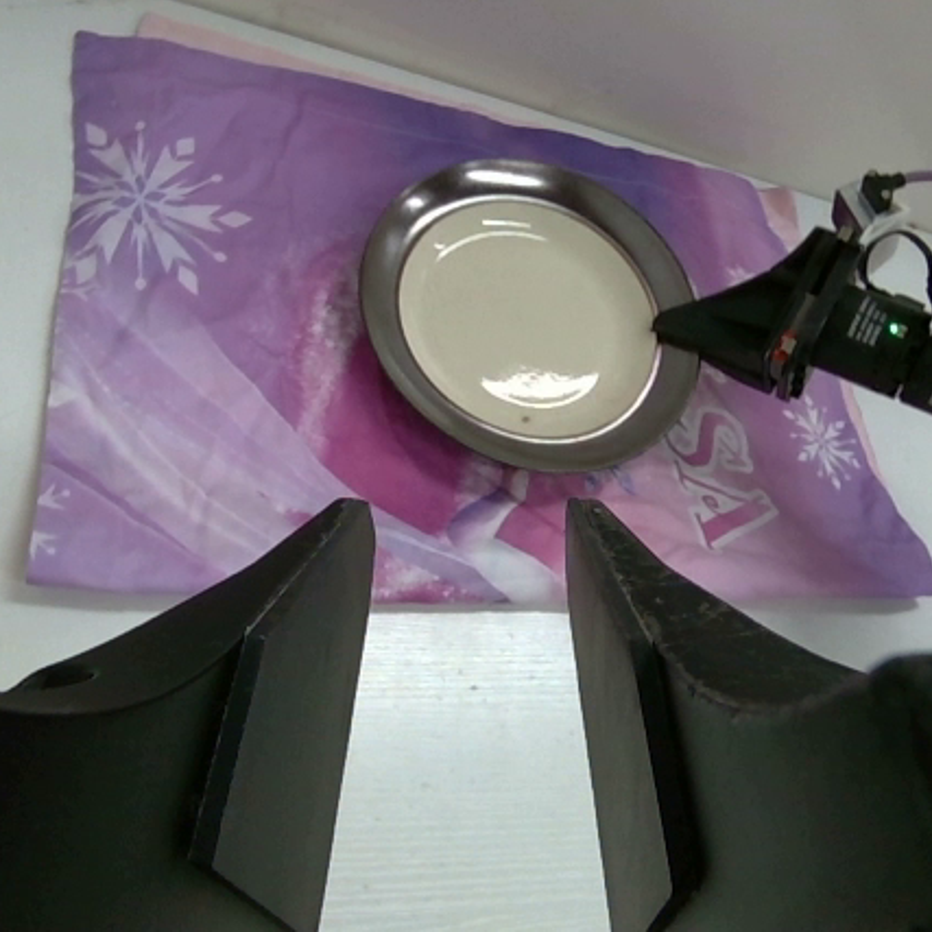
Question: From the wrist camera view, how far is the cloth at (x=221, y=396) from the fingertips?
a) 9.2 in
b) 6.3 in
c) 13.6 in
Answer: c) 13.6 in

